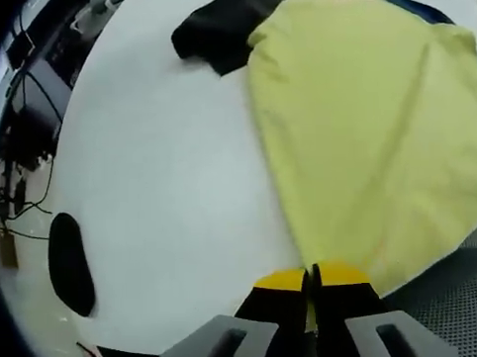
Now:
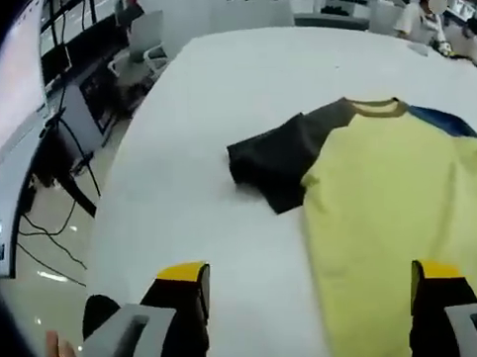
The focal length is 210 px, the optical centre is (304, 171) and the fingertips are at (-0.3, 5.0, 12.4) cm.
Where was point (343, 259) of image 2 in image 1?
[292, 109]
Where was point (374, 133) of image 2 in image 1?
[337, 8]
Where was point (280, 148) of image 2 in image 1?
[226, 8]
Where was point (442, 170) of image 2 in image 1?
[415, 48]
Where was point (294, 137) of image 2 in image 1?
[241, 0]
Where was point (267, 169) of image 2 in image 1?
[211, 29]
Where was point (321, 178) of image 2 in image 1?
[269, 34]
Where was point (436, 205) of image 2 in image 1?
[406, 78]
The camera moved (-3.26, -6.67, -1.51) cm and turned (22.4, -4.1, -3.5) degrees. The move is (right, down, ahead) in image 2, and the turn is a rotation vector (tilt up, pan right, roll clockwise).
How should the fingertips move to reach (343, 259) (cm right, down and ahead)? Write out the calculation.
Same point in image 1: (292, 109)
Lens distortion: too large to triangulate
Depth ≈ 18.2 cm
Right of the camera ≈ 3.7 cm
Down from the camera ≈ 8.2 cm
From the fingertips = (right, down, depth) - fingertips = (3.7, 8.2, 18.2) - (-0.3, 5.0, 12.4) = (4.0, 3.2, 5.8) cm
Between the fingers? no
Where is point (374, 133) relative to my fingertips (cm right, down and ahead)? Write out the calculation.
Same point in image 1: (337, 8)
Lens distortion: too large to triangulate
Depth ≈ 30.7 cm
Right of the camera ≈ 10.7 cm
Down from the camera ≈ -5.8 cm
From the fingertips = (right, down, depth) - fingertips = (10.7, -5.8, 30.7) - (-0.3, 5.0, 12.4) = (11.0, -10.8, 18.3) cm
Between the fingers? no
